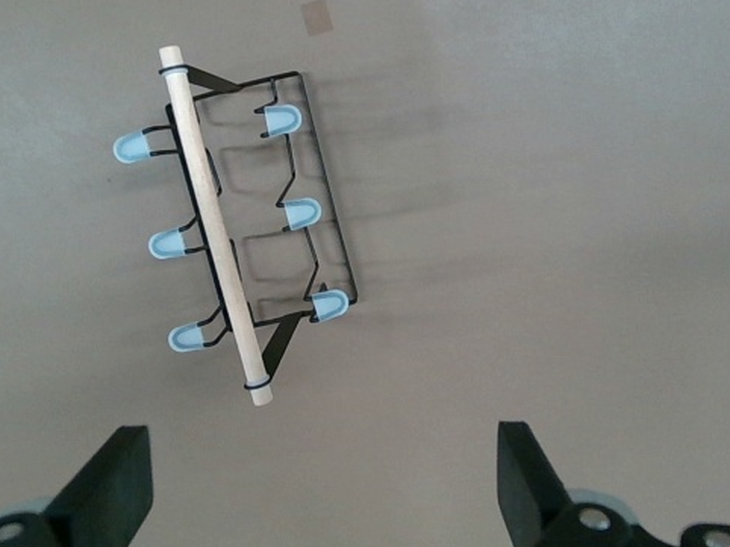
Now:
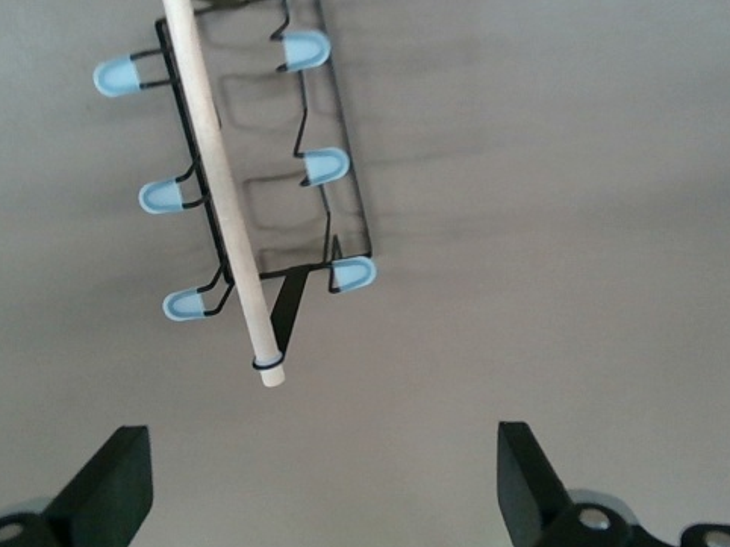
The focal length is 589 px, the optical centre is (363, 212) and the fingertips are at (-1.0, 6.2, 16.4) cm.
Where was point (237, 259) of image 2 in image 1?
[229, 293]
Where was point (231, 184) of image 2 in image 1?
[223, 229]
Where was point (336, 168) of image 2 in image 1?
[312, 214]
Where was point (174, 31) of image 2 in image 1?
[176, 107]
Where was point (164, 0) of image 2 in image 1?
[168, 86]
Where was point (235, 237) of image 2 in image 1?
[227, 273]
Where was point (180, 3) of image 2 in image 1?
[182, 87]
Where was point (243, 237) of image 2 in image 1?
[233, 273]
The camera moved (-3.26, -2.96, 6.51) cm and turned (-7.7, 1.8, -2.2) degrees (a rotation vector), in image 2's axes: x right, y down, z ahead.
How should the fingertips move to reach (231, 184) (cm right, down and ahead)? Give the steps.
Match in image 1: (223, 229)
Lens distortion: small
Without the rotation = (223, 229) rotated by (7.7, -1.8, 2.2) degrees = (203, 144)
Disparity in y = 144 − 184 = -40 px
Pixels from centre = 144 − 212 = -68 px
Depth = (focal length × move down − pixels from centre × move ahead) ÷ disparity = (589 × (-2.96) − (-68) × 6.51) ÷ (-40) = (-1743.44 − (-442.68)) ÷ (-40) = -1300.76 ÷ (-40) = 32.5 cm
Right of the camera = (x − centre x) × depth ÷ focal length = (231 − 363) × 32.5 ÷ 589 = -7.3 cm
Down from the camera = (y − centre y) × depth ÷ focal length = (184 − 212) × 32.5 ÷ 589 = -1.5 cm
Offset = (right, down, depth) − fingertips = (-7.3, -1.5, 32.5) − (-1.0, 6.2, 16.4) = (-6.3, -7.7, 16.1) cm
Would the fingertips close on that exact spot? no
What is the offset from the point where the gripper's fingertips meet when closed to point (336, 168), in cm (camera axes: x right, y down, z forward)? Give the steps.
Match in image 1: (312, 214)
Lens distortion: small
Without the rotation = (312, 214) rotated by (7.7, -1.8, 2.2) degrees = (294, 132)
Disparity in x = 294 − 336 = -42 px
Pixels from centre = 294 − 363 = -69 px
Depth = (focal length × move right − pixels from centre × move ahead) ÷ disparity = (589 × (-3.26) − (-69) × 6.51) ÷ (-42) = (-1920.14 − (-449.19)) ÷ (-42) = -1470.95 ÷ (-42) = 35.0 cm
Right of the camera = (x − centre x) × depth ÷ focal length = (336 − 363) × 35.0 ÷ 589 = -1.6 cm
Down from the camera = (y − centre y) × depth ÷ focal length = (168 − 212) × 35.0 ÷ 589 = -2.6 cm
Offset = (right, down, depth) − fingertips = (-1.6, -2.6, 35.0) − (-1.0, 6.2, 16.4) = (-0.6, -8.8, 18.6) cm
Would the fingertips close on that exact spot? no
